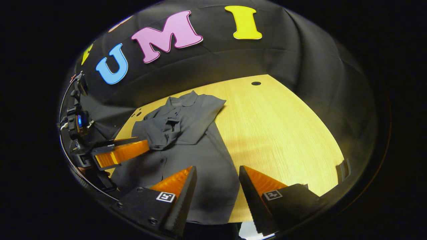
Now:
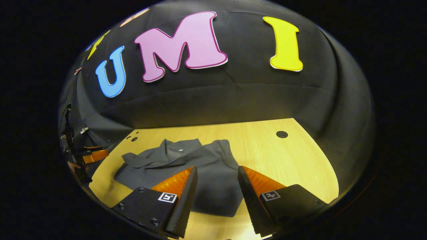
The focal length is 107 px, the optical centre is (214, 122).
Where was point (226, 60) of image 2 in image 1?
[202, 39]
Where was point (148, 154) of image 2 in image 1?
[155, 114]
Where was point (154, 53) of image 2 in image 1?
[150, 43]
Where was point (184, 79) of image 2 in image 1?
[175, 55]
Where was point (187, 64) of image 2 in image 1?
[175, 45]
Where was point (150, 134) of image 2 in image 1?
[152, 105]
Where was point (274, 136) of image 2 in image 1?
[248, 85]
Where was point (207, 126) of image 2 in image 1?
[197, 88]
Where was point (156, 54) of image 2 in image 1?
[152, 43]
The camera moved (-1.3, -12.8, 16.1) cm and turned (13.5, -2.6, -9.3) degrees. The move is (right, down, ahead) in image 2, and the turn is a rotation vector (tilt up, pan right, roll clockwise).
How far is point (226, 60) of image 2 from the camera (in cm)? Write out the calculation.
Same point in image 1: (202, 39)
Lens distortion: too large to triangulate
Depth: about 30.8 cm
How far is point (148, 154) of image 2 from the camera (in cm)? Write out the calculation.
Same point in image 1: (155, 114)
Lens distortion: too large to triangulate
Depth: about 39.3 cm
